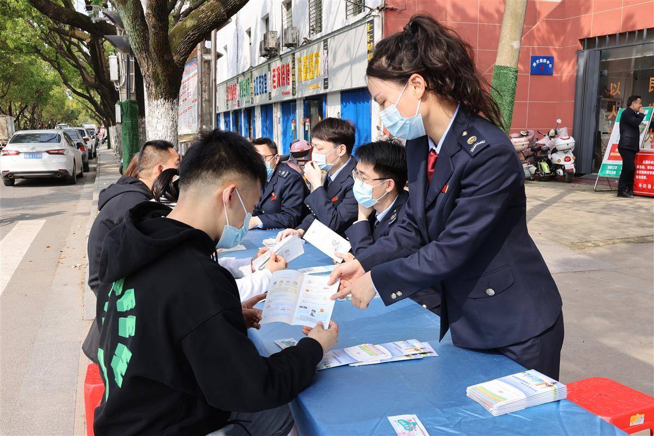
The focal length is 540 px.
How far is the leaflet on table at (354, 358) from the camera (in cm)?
201.2
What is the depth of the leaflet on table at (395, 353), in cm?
204.7
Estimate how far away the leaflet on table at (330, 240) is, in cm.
344.1
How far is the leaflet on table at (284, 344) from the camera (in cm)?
212.5
